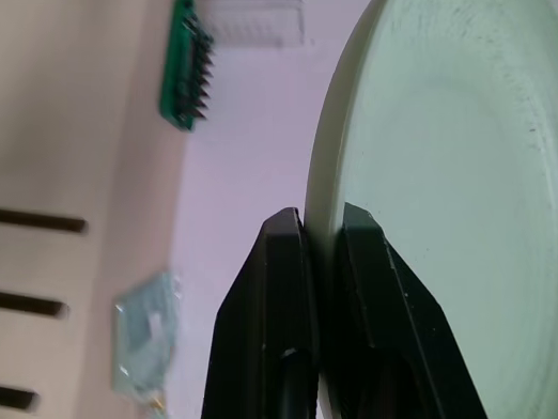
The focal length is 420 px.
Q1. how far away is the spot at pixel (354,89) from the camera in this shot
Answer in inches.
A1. 3.1 in from the camera.

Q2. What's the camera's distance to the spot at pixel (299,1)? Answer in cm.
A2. 51.7 cm or so.

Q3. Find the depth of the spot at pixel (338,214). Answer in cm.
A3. 7.7 cm from the camera.

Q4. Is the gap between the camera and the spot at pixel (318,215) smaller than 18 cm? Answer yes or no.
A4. yes

